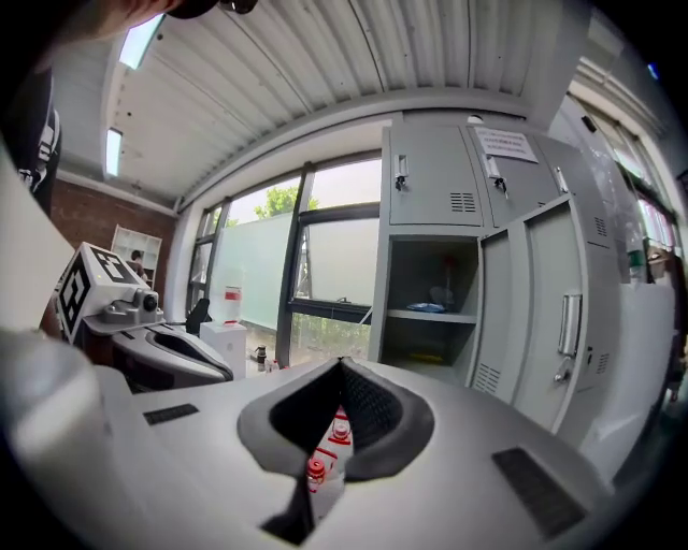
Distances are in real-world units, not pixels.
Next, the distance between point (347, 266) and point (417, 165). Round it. Roughly 98cm
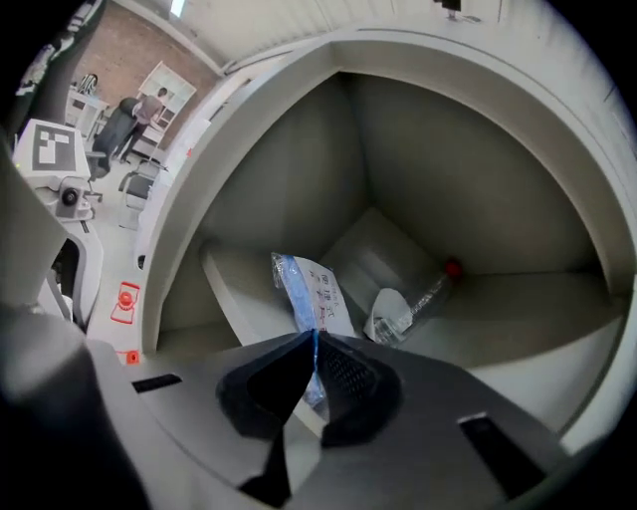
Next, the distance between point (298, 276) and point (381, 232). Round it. Roughly 32cm
